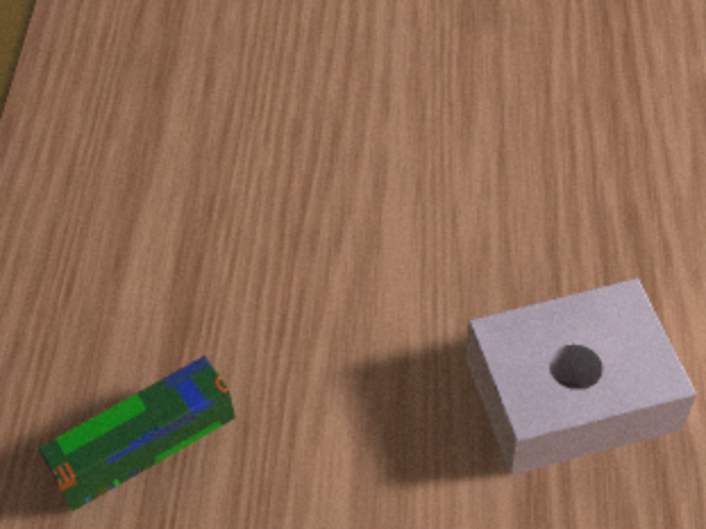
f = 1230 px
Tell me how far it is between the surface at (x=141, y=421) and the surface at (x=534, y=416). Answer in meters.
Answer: 0.14
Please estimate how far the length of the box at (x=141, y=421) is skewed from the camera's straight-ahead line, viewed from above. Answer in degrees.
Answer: 59
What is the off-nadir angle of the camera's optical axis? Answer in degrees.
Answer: 36
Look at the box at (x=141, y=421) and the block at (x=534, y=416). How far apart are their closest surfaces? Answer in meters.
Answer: 0.09
